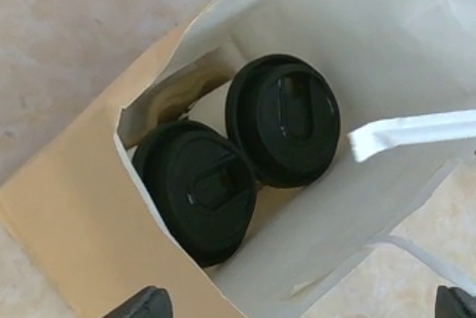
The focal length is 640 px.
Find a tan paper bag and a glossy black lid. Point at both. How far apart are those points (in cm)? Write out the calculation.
Tan paper bag: at (366, 2), depth ≈ 38.4 cm
Glossy black lid: at (193, 170), depth ≈ 36.4 cm
Gap in the image plane ≈ 14.4 cm
Depth gap = 38.4 - 36.4 = 2.0 cm
Distance = √(gap in the image plane² + depth gap²) = √(14.4² + 2.0²) = 14.5 cm
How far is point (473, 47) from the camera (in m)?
0.36
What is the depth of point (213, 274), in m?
0.38
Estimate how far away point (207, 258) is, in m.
0.37
